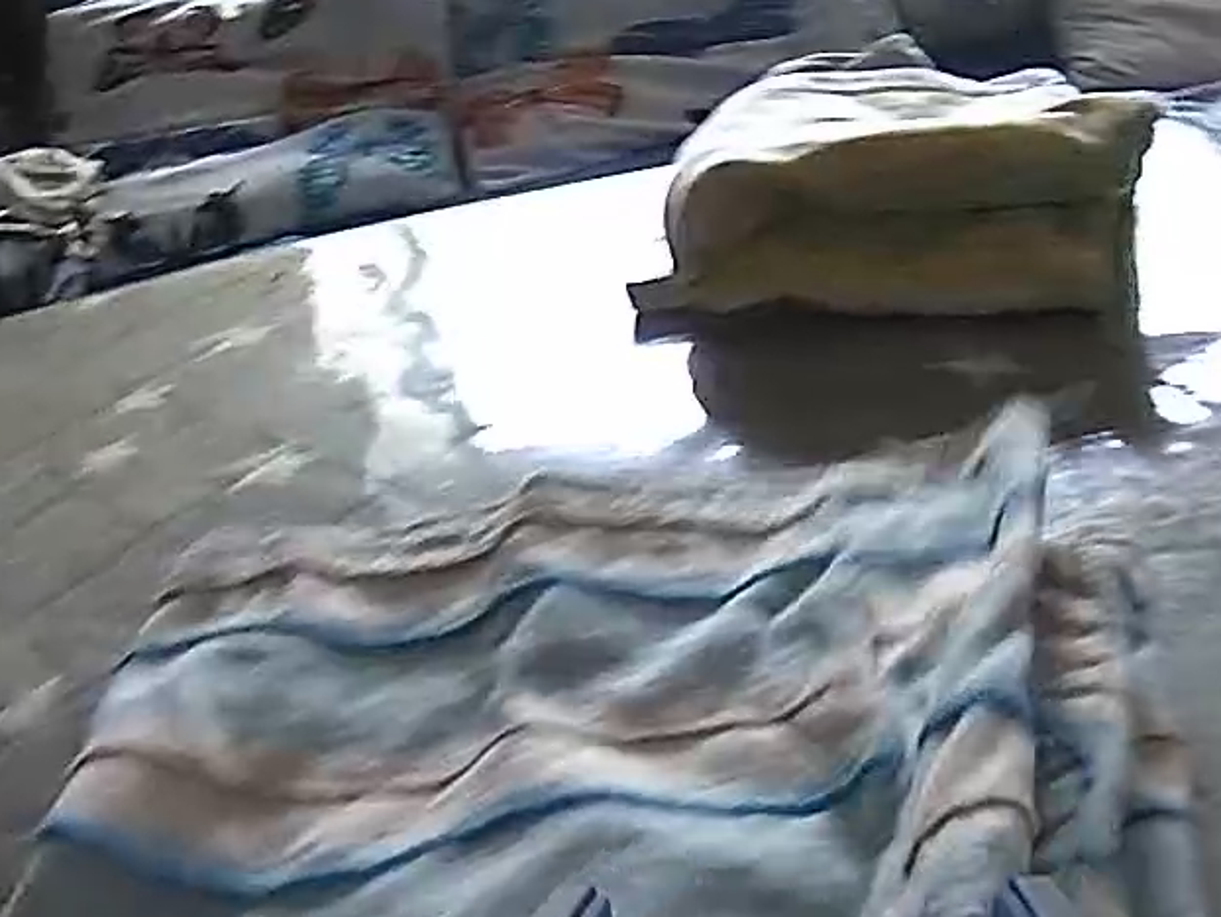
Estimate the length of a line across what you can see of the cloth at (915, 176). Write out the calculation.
Actual size ≈ 14.2 cm
Endpoints: (673, 174), (1134, 179)
Size in the image = √((1134 − 673)² + (179 − 174)²) = 461 px
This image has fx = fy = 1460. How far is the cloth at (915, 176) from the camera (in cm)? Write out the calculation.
Distance = focal length × actual size / size in the image = 1460 × 14.2 / 461 = 45.0 cm
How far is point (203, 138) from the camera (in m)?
1.78
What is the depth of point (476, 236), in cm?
56.7
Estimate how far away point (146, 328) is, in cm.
54.5
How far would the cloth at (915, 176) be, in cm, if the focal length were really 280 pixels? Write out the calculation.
Distance = focal length × actual size / size in the image = 280 × 14.2 / 461 = 8.6 cm
